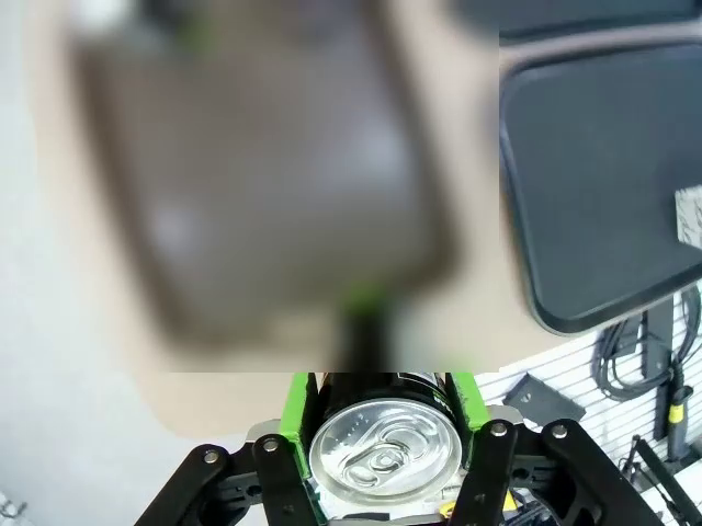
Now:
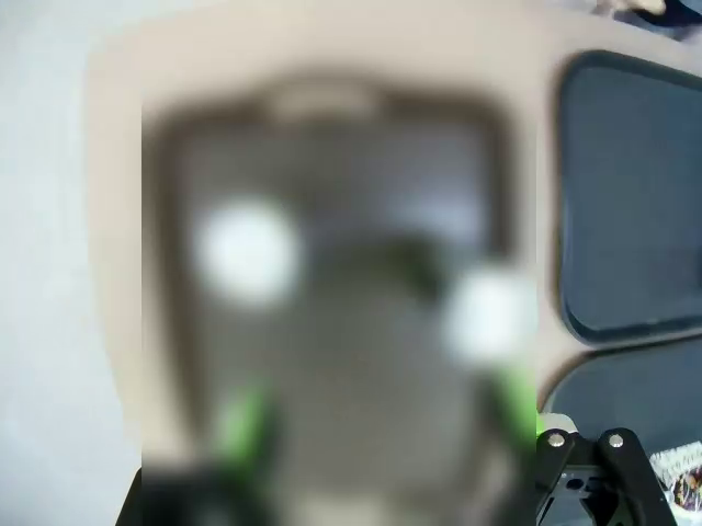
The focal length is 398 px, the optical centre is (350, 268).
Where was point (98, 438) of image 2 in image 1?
[80, 341]
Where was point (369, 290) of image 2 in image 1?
[248, 56]
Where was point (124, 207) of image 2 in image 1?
[53, 96]
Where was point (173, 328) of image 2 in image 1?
[102, 168]
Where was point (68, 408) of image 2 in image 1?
[51, 320]
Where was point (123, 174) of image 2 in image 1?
[49, 73]
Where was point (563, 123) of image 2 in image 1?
out of view
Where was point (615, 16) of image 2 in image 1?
out of view
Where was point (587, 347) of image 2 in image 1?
[506, 48]
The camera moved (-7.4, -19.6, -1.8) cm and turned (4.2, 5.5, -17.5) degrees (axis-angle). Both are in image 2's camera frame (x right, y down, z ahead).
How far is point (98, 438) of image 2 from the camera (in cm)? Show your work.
Match in image 1: (80, 341)
Lens distortion: too large to triangulate
Estimated depth ≈ 37.8 cm
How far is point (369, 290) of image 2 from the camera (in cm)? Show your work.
Match in image 1: (248, 56)
Lens distortion: too large to triangulate
Estimated depth ≈ 31.8 cm
